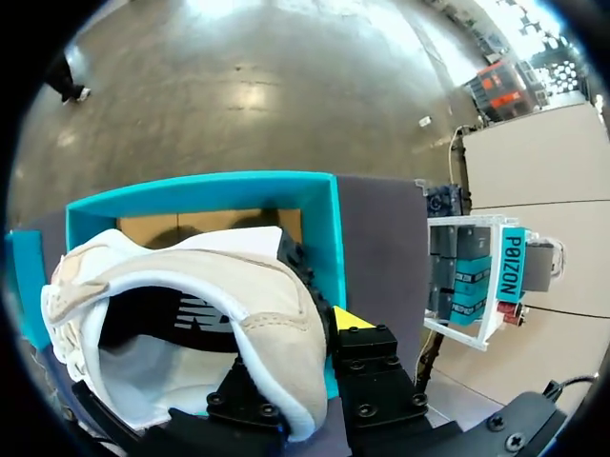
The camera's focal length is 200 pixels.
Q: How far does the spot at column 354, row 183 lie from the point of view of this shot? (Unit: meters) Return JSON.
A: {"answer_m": 0.386}
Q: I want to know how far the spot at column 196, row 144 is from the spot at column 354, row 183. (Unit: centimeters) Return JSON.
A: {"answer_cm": 103.5}
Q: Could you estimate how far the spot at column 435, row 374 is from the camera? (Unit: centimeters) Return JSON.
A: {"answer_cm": 138.3}
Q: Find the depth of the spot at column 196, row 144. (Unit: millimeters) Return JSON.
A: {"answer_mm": 925}
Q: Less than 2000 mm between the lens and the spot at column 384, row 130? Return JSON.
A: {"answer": true}
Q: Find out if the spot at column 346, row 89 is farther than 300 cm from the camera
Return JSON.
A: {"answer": false}
